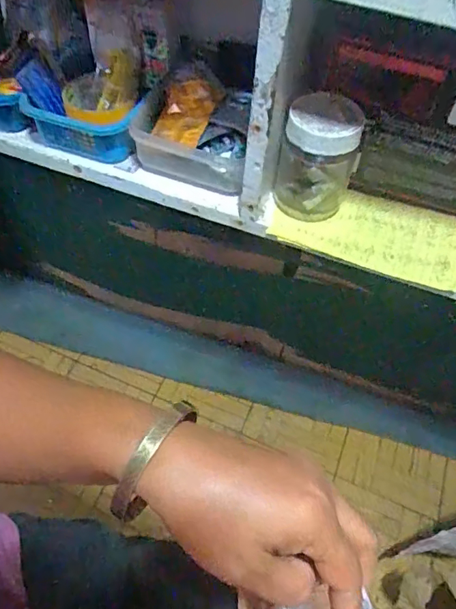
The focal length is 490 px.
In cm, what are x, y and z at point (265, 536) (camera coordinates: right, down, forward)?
(1.7, 10.5, 21.2)

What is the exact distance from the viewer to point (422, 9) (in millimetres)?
330

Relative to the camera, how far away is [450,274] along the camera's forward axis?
479 millimetres

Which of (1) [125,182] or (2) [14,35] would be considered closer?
(1) [125,182]

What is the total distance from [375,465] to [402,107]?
80.4 centimetres

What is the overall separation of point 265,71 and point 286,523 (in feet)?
1.098

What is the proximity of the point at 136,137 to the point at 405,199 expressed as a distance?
0.969 ft

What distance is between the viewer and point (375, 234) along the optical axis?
0.516m

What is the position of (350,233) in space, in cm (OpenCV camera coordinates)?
(12.8, -7.1, 51.3)

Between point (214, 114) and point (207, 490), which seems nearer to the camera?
point (207, 490)

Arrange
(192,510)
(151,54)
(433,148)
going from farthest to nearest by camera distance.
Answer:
(151,54) → (433,148) → (192,510)

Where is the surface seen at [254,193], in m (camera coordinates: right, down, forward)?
(0.026, -0.108, 0.494)

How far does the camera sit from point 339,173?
18.93 inches

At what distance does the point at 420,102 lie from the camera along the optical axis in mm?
459

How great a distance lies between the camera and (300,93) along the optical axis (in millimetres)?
460

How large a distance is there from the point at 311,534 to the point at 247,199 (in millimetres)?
359

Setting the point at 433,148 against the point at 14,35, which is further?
the point at 14,35

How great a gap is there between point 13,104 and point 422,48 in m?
0.419

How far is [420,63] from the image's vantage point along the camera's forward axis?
427 mm

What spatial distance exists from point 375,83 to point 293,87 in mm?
74

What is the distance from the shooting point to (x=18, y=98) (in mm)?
549

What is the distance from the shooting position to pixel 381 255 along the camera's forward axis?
0.497 metres

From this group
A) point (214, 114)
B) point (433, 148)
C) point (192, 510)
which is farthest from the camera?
point (214, 114)
